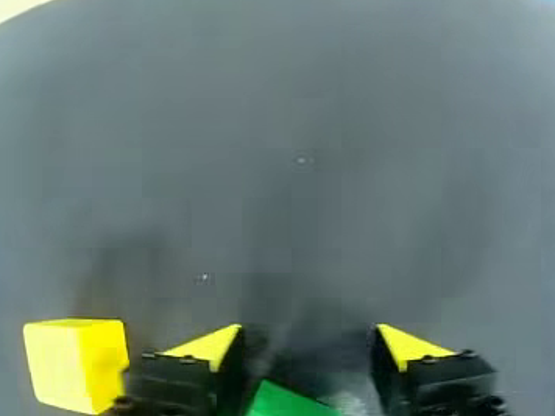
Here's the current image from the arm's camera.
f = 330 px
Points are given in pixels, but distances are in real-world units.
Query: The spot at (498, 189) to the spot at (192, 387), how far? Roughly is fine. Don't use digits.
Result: One hundred twenty-six millimetres
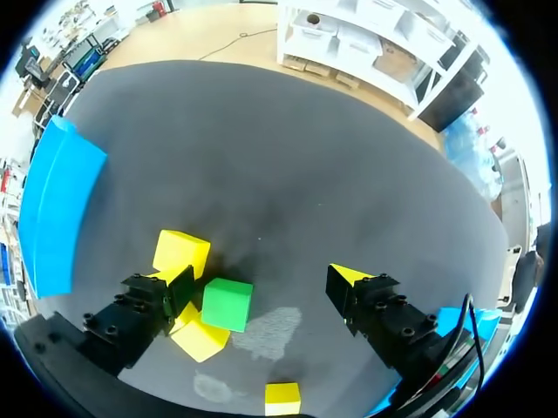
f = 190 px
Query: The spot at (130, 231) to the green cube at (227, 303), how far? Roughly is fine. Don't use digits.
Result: One hundred twenty millimetres
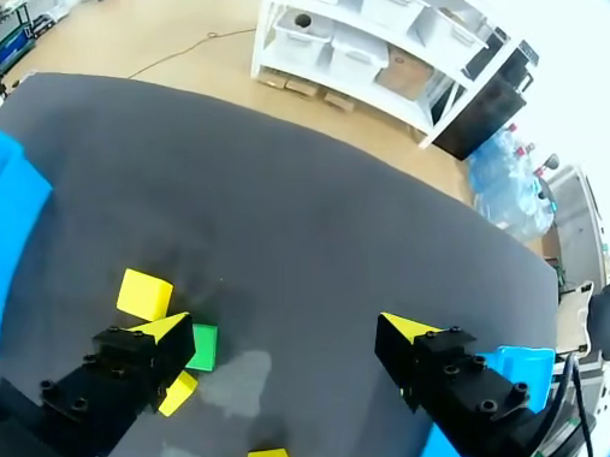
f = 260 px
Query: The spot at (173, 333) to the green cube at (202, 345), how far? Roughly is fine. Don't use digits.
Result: Sixty-six millimetres
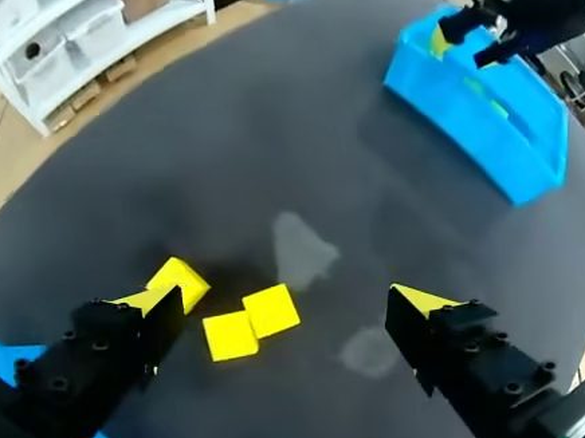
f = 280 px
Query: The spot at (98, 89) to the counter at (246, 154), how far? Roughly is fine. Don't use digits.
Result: One thousand three hundred fifty-eight millimetres
